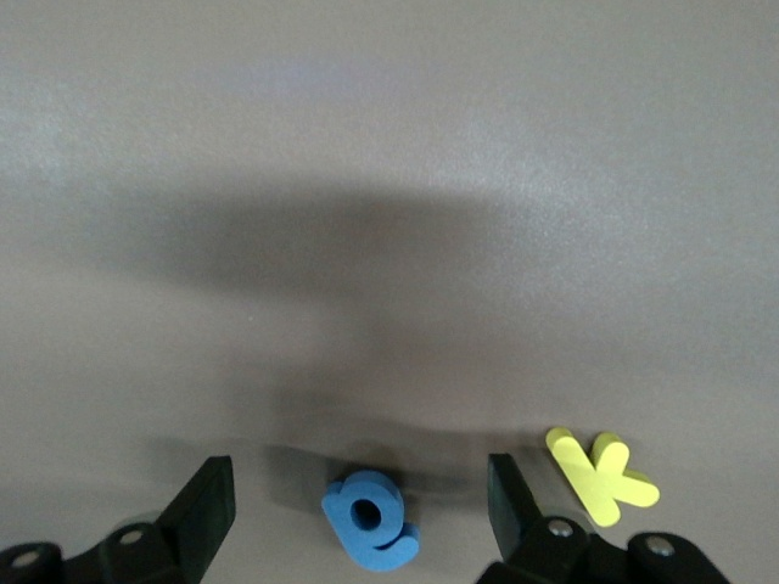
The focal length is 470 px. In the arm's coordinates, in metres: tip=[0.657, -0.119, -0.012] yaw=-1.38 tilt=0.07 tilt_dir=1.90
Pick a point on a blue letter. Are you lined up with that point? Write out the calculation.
Blue letter: at (371, 520)
Spot straight below the gripper: (360, 465)
Error right in the picture: about 0.005 m
Error up in the picture: about -0.015 m
Picture right, in the arm's axes = (cos(yaw), sin(yaw)) = (cos(-1.38), sin(-1.38)) = (0.190, -0.982)
Picture up, in the arm's axes = (-sin(yaw), cos(yaw)) = (0.982, 0.190)
Move = error right * picture right + error up * picture up = 0.005 * (0.190, -0.982) + (-0.015) * (0.982, 0.190) = (-0.014, -0.008) m
Target = tip + move = (0.657, -0.119) + (-0.014, -0.008) = (0.643, -0.127) m
Distance to move = sqrt((-0.014)^2 + (-0.008)^2) = 0.016 m
Lined up (within 0.02 m)? 0.016 < 0.02, so yes
